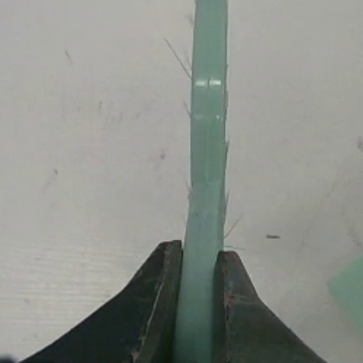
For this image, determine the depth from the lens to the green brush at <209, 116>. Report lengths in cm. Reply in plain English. Judging by eye, the green brush at <209, 116> is 16.7 centimeters from the camera.
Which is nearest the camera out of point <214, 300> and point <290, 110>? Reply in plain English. Point <214, 300> and point <290, 110> differ in depth, and the closer of them is point <214, 300>.
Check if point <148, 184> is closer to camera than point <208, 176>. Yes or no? No.
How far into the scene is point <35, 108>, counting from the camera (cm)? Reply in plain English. In camera coordinates, point <35, 108> has a depth of 53.7 centimeters.
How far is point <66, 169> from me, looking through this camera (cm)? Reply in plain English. The z-distance from the camera to point <66, 169> is 52.2 centimeters.
